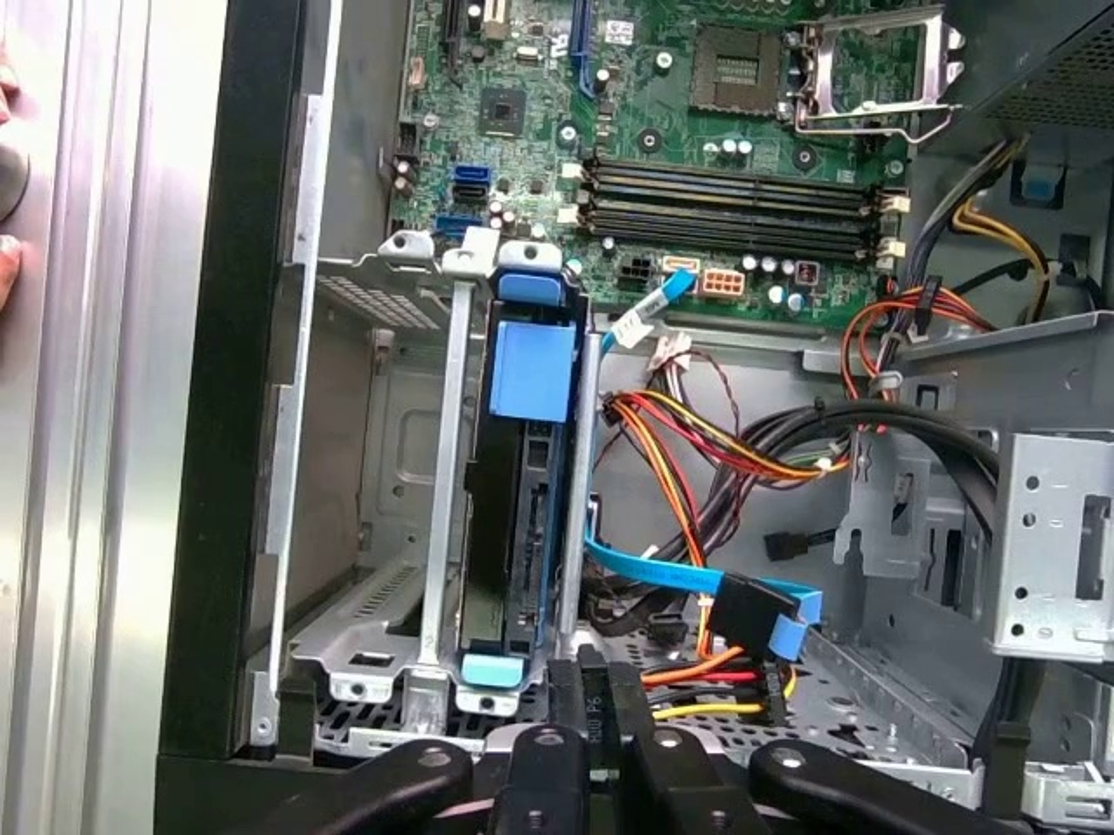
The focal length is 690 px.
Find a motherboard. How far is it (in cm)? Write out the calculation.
Position in the image: (620, 131)
Opposite edges: (396, 152), (906, 164)
Size in pixels = √((906 - 396)² + (164 - 152)²) = 510 px
True size ≈ 24.2 cm
Depth = focal length · true size / size in pixels = 690 · 24.2 / 510 = 32.7 cm
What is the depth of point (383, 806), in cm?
9.2
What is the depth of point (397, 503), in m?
0.343
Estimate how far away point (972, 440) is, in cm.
23.9
